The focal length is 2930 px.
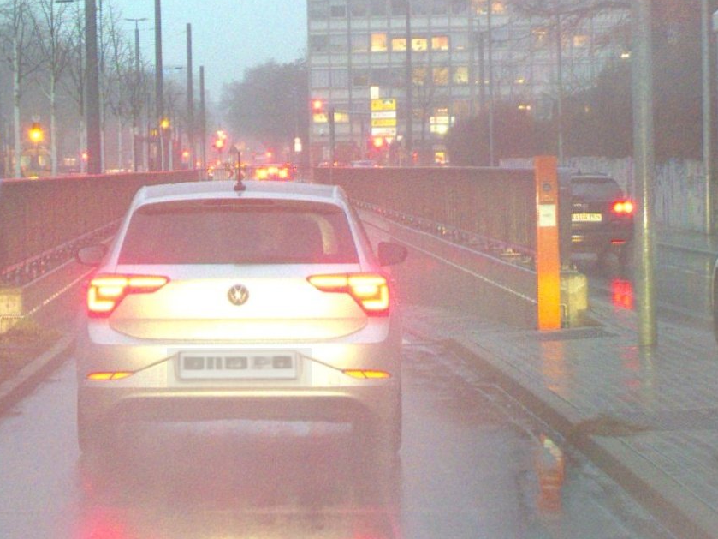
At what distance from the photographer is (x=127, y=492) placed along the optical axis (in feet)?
46.6

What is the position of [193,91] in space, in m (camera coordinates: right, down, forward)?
(-0.81, -0.87, 14.32)

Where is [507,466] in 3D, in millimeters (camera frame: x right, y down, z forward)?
(724, 952, 14305)

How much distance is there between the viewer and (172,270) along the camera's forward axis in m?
14.5

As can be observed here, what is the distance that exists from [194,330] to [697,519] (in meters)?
3.28

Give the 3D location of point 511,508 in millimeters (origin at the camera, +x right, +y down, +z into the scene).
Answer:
(740, 1154, 14305)

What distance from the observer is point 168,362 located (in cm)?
1434

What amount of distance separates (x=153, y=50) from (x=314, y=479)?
2.22 metres

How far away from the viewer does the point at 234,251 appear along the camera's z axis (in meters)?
14.4

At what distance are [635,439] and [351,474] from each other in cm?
170

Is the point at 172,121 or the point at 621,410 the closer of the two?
the point at 172,121

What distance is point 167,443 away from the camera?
14274 millimetres

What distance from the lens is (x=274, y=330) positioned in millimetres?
14360

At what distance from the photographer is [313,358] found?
1432 centimetres

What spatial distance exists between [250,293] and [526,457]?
5.14ft

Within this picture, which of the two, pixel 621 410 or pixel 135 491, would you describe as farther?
pixel 621 410

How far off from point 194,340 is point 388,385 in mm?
976

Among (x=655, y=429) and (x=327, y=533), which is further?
(x=655, y=429)

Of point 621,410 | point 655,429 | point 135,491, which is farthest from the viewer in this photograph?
point 621,410

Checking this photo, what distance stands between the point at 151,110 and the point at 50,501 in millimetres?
1953

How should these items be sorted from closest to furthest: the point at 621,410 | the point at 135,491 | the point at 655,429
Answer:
1. the point at 135,491
2. the point at 655,429
3. the point at 621,410

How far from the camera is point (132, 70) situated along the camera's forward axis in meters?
14.1

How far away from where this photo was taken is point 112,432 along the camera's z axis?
1433 cm
